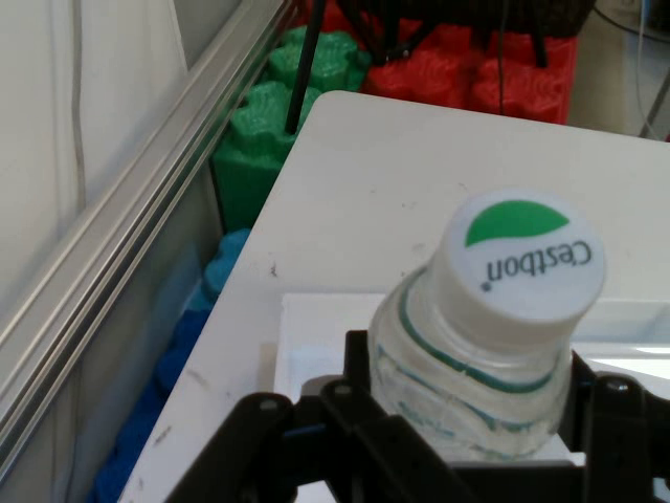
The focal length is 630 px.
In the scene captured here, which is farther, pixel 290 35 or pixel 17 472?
pixel 290 35

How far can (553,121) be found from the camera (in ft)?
2.860

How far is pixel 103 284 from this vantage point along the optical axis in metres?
0.632

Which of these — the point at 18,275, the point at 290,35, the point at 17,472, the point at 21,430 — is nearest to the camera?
the point at 21,430

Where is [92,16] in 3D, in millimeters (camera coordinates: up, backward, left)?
(238, -646, 245)

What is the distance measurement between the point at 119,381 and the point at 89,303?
30.0 centimetres

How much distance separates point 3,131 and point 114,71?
17.5cm

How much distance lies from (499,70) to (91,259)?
0.554m

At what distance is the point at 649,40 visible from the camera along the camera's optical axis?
202.4 centimetres

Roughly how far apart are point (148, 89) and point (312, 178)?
9.86 inches

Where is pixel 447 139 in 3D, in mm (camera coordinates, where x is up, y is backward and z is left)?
(129, -735, -130)

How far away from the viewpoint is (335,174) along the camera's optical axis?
69.9cm

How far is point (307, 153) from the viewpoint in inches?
28.51

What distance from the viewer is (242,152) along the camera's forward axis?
0.841 metres

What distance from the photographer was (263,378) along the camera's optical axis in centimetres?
52.9

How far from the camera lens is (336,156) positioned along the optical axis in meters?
0.719

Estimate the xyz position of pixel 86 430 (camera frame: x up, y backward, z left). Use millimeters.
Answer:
(-229, -818, 319)

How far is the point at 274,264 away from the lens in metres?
0.613

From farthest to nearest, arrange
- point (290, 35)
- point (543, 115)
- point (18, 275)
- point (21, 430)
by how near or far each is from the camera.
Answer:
point (290, 35) → point (543, 115) → point (18, 275) → point (21, 430)

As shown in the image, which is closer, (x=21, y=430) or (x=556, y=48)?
(x=21, y=430)

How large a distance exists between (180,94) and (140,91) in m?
0.064

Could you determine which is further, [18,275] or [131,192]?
[131,192]

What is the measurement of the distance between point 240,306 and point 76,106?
27.7cm
